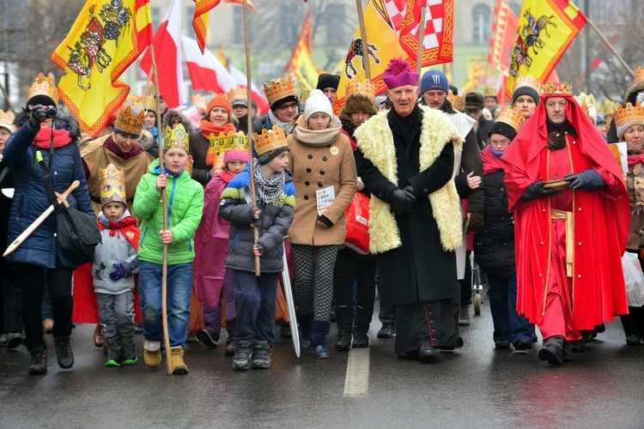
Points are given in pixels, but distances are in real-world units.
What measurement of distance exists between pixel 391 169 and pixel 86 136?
5.90m

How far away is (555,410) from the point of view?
12.7 m

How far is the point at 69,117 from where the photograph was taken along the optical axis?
54.5 ft

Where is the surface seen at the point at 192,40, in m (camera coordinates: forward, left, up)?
(32.14, 1.92, 2.59)

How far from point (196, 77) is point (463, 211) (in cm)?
1384

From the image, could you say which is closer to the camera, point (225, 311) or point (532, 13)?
point (225, 311)

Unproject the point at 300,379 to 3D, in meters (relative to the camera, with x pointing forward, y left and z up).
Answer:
(14.71, 0.15, -1.13)

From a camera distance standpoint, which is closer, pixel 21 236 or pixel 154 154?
pixel 21 236

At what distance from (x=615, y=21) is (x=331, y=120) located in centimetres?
5353

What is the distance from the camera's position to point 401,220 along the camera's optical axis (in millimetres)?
16374

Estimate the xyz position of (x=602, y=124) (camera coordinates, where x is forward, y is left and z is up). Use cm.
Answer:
(2552, -331, 106)

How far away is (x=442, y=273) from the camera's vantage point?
16201 mm

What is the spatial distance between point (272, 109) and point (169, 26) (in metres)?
7.57

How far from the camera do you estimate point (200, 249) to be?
716 inches

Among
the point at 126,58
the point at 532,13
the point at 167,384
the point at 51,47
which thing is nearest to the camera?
the point at 167,384

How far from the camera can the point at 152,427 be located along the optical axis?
40.1 ft

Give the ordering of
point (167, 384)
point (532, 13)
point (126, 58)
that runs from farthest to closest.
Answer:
point (532, 13) → point (126, 58) → point (167, 384)

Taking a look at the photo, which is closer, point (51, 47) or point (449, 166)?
point (449, 166)

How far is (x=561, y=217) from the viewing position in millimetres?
16148

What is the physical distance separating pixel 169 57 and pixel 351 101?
844 centimetres

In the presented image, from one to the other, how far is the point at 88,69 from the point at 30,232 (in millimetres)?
2820

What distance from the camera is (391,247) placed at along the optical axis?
16148 millimetres

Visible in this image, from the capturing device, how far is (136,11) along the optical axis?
17411 mm
